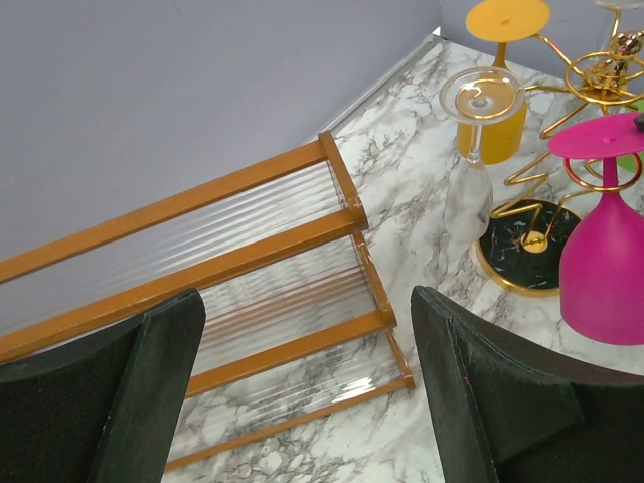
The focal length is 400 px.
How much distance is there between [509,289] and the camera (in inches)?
21.70

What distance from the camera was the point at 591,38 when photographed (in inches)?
27.06

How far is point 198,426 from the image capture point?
554 mm

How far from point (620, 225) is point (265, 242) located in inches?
10.77

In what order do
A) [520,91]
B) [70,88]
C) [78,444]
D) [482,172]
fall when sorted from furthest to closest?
[70,88], [482,172], [520,91], [78,444]

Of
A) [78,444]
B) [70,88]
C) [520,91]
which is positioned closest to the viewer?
[78,444]

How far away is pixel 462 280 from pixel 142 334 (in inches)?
21.25

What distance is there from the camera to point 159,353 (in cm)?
10.8

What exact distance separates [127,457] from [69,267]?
352mm

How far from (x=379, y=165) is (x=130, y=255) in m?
0.475

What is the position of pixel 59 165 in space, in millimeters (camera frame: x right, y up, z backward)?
(-345, 105, -506)

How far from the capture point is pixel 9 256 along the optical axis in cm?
52.2

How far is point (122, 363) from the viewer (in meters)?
0.089

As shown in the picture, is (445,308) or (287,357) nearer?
(445,308)

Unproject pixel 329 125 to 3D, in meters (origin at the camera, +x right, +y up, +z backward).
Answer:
(0.008, 0.248, -0.804)

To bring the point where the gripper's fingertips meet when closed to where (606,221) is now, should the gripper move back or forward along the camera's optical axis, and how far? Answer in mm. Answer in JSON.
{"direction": "forward", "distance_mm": 147}

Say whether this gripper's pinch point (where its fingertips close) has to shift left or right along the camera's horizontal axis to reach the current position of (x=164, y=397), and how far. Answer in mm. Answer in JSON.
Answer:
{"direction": "left", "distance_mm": 39}

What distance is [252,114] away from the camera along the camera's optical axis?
0.671 m

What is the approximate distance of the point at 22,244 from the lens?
0.526m

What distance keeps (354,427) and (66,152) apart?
514 millimetres

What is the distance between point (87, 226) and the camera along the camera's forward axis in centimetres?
57.6

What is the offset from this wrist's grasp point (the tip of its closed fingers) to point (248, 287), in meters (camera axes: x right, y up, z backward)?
(-0.118, -0.047, -0.488)

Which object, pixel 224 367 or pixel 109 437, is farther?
pixel 224 367

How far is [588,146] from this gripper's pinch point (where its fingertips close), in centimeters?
24.6

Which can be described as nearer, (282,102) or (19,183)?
(19,183)

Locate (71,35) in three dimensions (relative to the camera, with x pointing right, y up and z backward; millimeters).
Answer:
(-287, 238, -441)

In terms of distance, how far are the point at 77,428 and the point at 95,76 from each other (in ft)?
1.733
